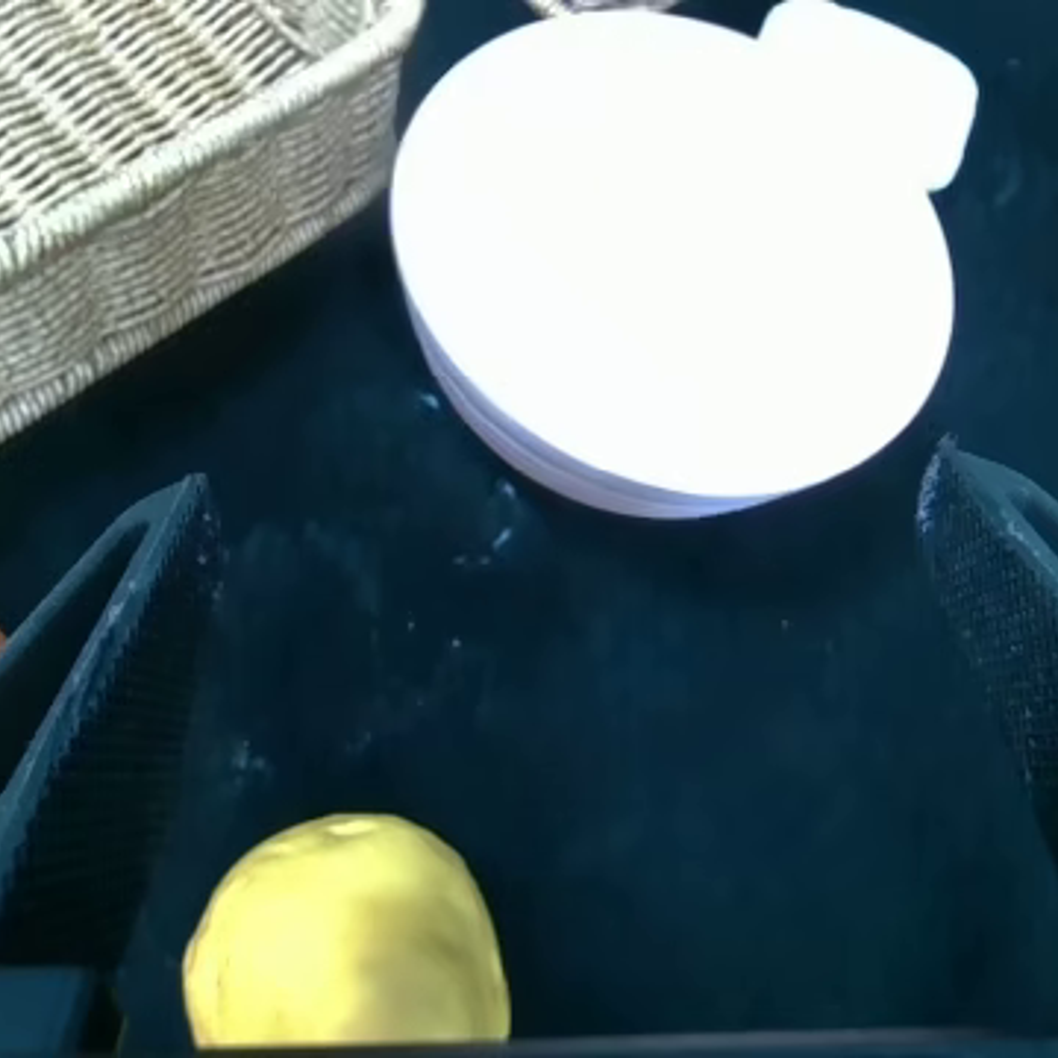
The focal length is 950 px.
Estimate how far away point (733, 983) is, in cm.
24.5
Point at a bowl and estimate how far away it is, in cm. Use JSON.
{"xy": [674, 280], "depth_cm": 27.0}
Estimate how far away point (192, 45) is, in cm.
32.1
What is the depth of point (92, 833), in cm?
8.3
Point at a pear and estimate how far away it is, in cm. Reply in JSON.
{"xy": [342, 938], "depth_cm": 18.0}
